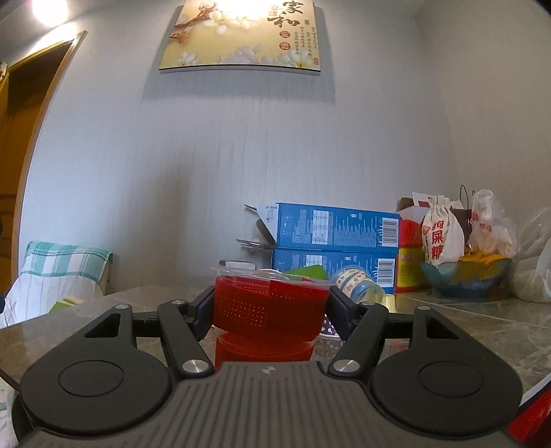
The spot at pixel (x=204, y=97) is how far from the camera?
It's 880 mm away.

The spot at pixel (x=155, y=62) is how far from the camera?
It's 890 mm away.

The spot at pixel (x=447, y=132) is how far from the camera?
It's 946 mm away.

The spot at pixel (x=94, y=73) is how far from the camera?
It's 873 mm away.

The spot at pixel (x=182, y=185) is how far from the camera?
It's 842 mm away.

